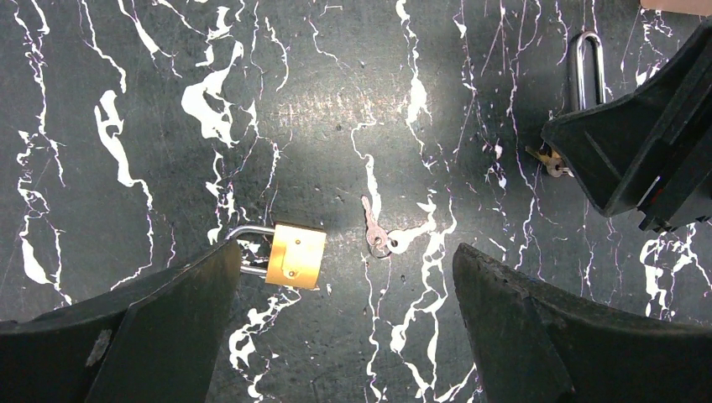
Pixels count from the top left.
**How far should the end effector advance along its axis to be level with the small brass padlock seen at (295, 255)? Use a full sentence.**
The along-axis distance from the fingertips to the small brass padlock seen at (295, 255) works out to 3.4 centimeters.

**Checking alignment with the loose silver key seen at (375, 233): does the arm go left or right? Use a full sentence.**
To reach the loose silver key seen at (375, 233), the hand has to go right.

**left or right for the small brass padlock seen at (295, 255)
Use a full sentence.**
Measured against the claw, the small brass padlock seen at (295, 255) lies left.

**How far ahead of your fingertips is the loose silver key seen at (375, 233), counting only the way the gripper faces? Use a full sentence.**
For the fingertips to be even with the loose silver key seen at (375, 233), the arm must advance 5.6 centimeters.

